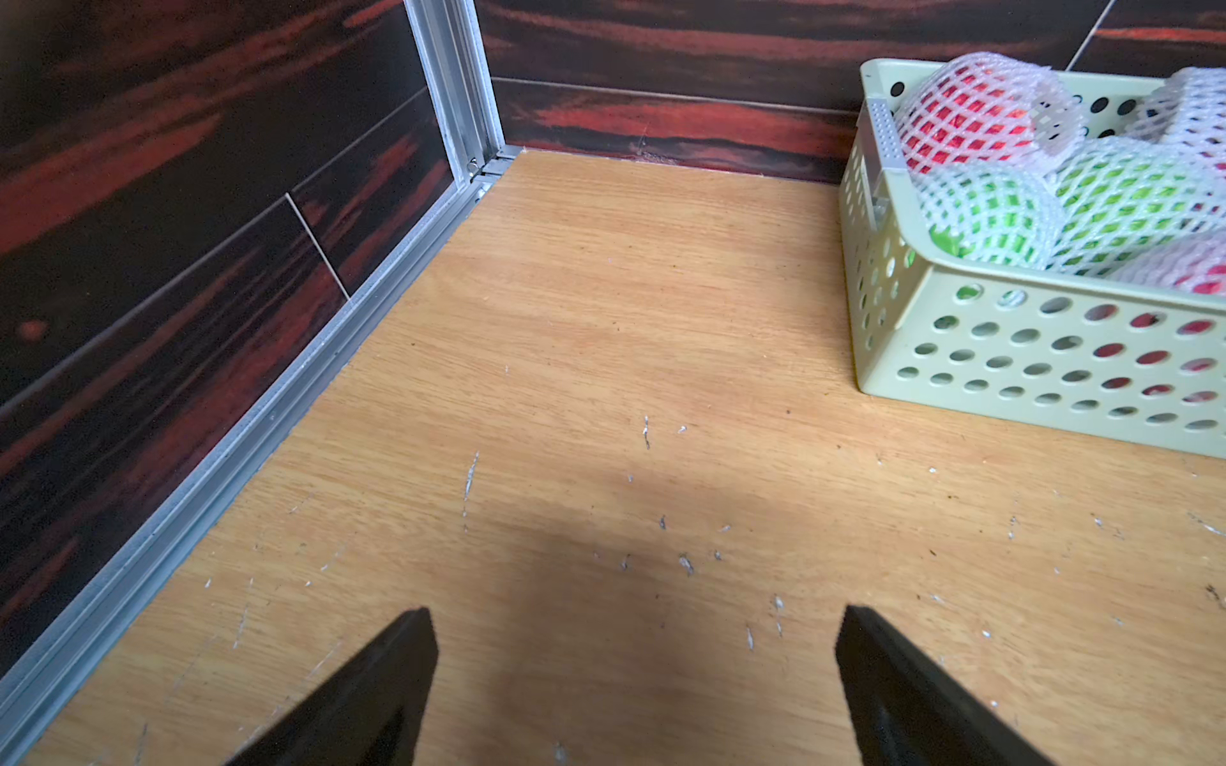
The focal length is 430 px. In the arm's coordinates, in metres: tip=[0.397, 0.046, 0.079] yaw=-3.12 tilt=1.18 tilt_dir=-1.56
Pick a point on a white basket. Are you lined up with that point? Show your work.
White basket: at (1070, 352)
Going straight down, the gripper lands at: (625, 687)
Error right in the picture ≈ 0.182 m
Error up in the picture ≈ 0.101 m
Picture right, in the arm's axes = (cos(yaw), sin(yaw)) = (cos(-3.12), sin(-3.12)) = (-1.000, -0.022)
Picture up, in the arm's axes = (-sin(yaw), cos(yaw)) = (0.022, -1.000)
Move = error right · picture right + error up · picture up = 0.182 · (-1.000, -0.022) + 0.101 · (0.022, -1.000) = (-0.180, -0.105) m
New position = tip + move = (0.397, 0.046) + (-0.180, -0.105) = (0.217, -0.059) m
Length of the move = √((-0.180)² + (-0.105)²) = 0.208 m
Lined up (within 0.02 m)? 0.208 ≥ 0.02, so no
